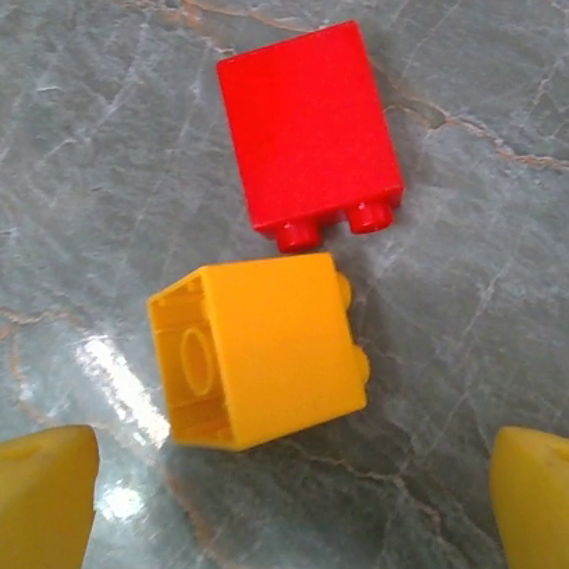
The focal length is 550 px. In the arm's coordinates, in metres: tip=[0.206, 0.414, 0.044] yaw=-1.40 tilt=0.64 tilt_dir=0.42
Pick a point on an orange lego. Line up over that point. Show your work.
Orange lego: pixel (262, 362)
Spot straight below the gripper: (316, 431)
Offset right in the image: about -0.006 m
Offset up in the image: about 0.015 m
Image right, in the arm's axes = (cos(yaw), sin(yaw)) = (cos(-1.40), sin(-1.40)) = (0.170, -0.985)
Image up, in the arm's axes = (-sin(yaw), cos(yaw)) = (0.985, 0.170)
Move = offset right * image right + offset up * image up = -0.006 * (0.170, -0.985) + 0.015 * (0.985, 0.170) = (0.014, 0.008) m
New position = tip + move = (0.206, 0.414) + (0.014, 0.008) = (0.220, 0.422) m
Distance to move = sqrt(0.014^2 + 0.008^2) = 0.016 m
Already lined up (within 0.02 m)? 0.016 < 0.02, so yes
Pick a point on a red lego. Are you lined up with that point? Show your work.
Red lego: pixel (310, 137)
Spot straight below the gripper: (316, 431)
Offset right in the image: about 0.001 m
Offset up in the image: about 0.061 m
Image right, in the arm's axes = (cos(yaw), sin(yaw)) = (cos(-1.40), sin(-1.40)) = (0.170, -0.985)
Image up, in the arm's axes = (-sin(yaw), cos(yaw)) = (0.985, 0.170)
Move = offset right * image right + offset up * image up = 0.001 * (0.170, -0.985) + 0.061 * (0.985, 0.170) = (0.060, 0.009) m
New position = tip + move = (0.206, 0.414) + (0.060, 0.009) = (0.266, 0.423) m
Distance to move = sqrt(0.060^2 + 0.009^2) = 0.061 m
Lined up (within 0.02 m)? 0.061 >= 0.02, so no
